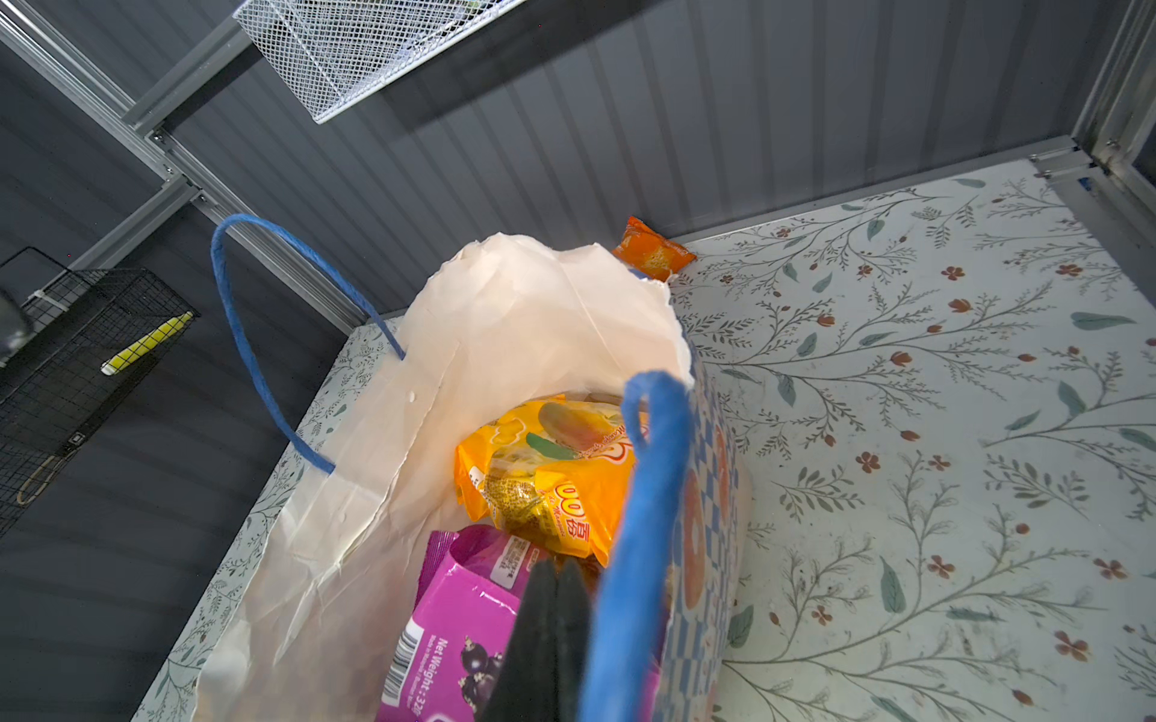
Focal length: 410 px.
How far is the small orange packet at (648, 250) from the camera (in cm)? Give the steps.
True span ≈ 9.5 cm
Endpoints: (623, 235), (680, 270)
Apparent span = sqrt((680 - 623)^2 + (270 - 235)^2) = 67 px
Depth = focal length * true span / apparent span = 410 * 9.5 / 67 = 58.1 cm
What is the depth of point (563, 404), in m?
0.33
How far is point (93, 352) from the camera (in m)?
0.57
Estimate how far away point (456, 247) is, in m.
0.75
